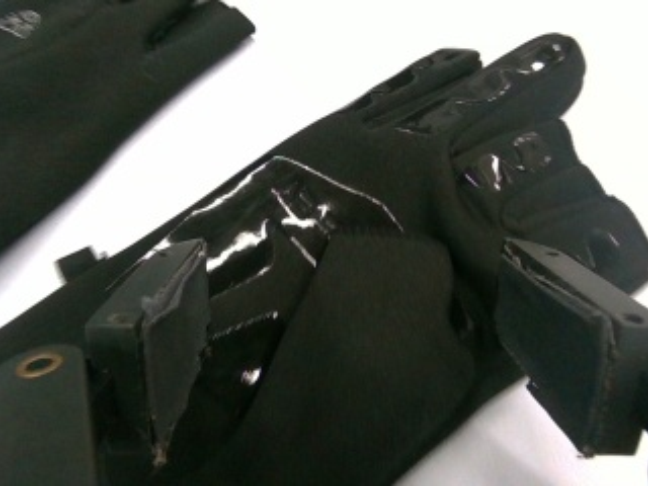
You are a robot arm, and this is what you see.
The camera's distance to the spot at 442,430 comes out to 3.7 inches.
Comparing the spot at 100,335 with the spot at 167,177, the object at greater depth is the spot at 167,177.
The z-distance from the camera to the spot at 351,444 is 3.6 inches.
